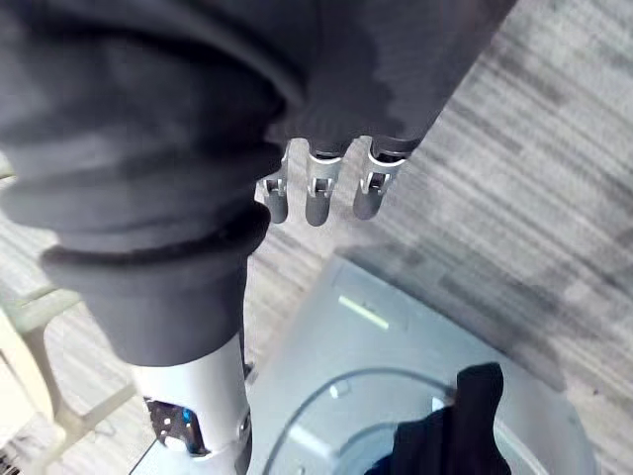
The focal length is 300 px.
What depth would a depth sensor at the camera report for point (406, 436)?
Close to 352 mm.

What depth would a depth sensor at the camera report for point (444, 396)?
Close to 413 mm.

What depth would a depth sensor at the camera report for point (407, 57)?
Close to 68 mm.

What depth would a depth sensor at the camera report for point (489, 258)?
Close to 517 mm.

